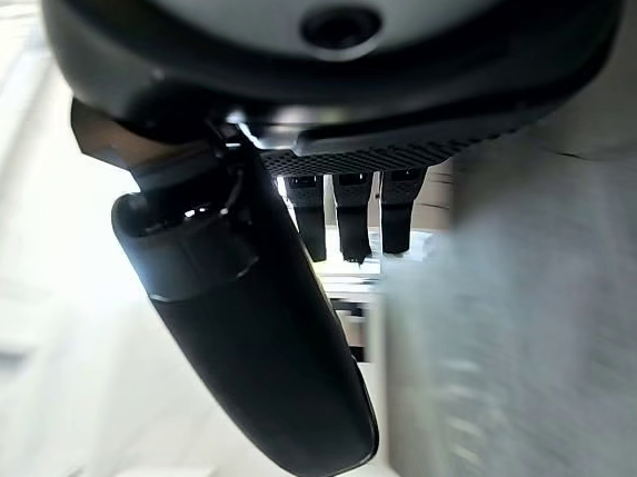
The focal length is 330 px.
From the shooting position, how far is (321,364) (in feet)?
0.26

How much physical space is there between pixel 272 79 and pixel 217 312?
1.79 inches

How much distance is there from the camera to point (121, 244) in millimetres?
64

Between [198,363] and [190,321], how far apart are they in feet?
0.04

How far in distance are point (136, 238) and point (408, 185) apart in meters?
0.11

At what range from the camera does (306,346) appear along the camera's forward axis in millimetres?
77

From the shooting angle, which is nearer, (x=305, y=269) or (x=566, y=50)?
(x=566, y=50)

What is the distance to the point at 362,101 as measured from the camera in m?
0.06

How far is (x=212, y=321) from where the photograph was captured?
7.0cm

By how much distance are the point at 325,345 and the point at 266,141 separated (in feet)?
0.16

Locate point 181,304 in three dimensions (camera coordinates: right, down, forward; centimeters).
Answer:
(-2.8, 1.4, 6.8)

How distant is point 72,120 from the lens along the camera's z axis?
0.06m

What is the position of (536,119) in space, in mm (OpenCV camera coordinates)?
(39, -21, 64)

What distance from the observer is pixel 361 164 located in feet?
0.30

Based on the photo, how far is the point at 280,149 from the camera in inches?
3.13

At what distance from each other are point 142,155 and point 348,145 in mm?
38

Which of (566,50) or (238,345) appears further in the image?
(238,345)

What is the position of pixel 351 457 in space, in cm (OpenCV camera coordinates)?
(1.0, 6.4, 9.5)

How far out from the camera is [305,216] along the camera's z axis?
0.16m

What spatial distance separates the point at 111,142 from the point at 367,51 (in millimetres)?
46

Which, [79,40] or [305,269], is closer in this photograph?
[79,40]
